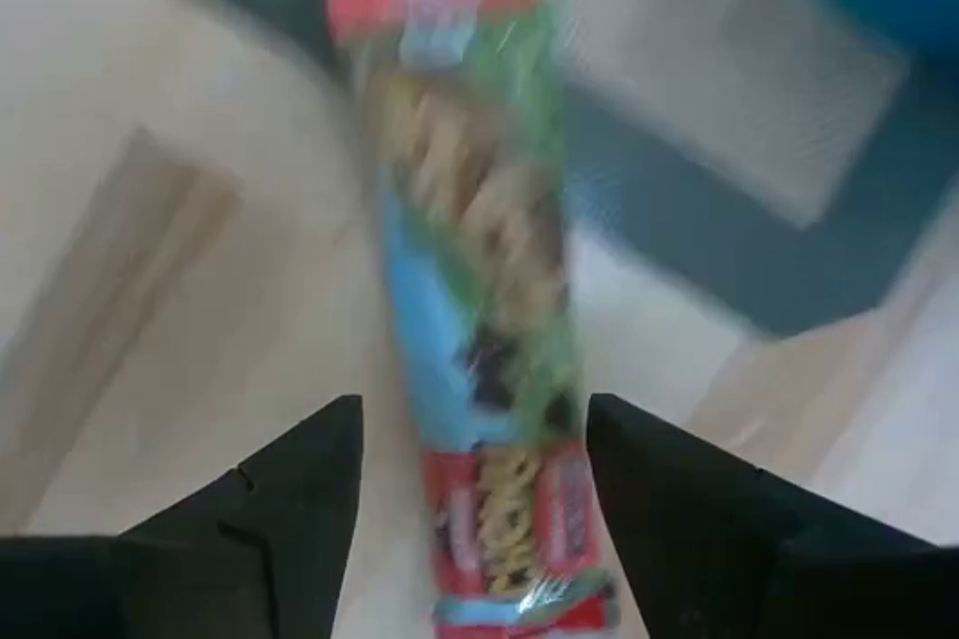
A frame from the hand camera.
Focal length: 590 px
How far off is the multicoloured granola bar @ (472, 277) from whoever took this picture? Roughly is fine. Say it as you would aloud.
eleven centimetres
In its own camera frame, must the tool tip rise or drop to point straight at the multicoloured granola bar @ (472, 277)?
up
